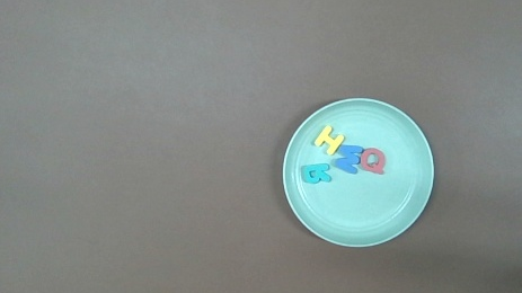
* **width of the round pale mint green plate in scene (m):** 0.20
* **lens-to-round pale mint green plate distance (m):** 0.61
